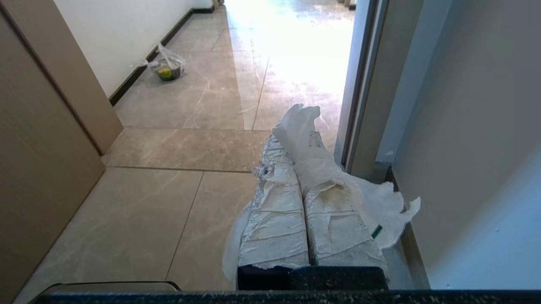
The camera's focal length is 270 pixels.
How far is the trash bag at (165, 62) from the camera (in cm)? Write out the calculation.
Actual size ≈ 17.0 cm
Endpoints: (158, 75), (173, 52)
Size in pixels = √((173 - 158)² + (75 - 52)²) = 27 px
Depth = focal length · actual size / size in pixels = 270 · 17.0 / 27 = 170.0 cm
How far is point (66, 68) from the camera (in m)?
0.98
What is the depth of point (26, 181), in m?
0.81
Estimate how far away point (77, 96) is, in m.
1.03
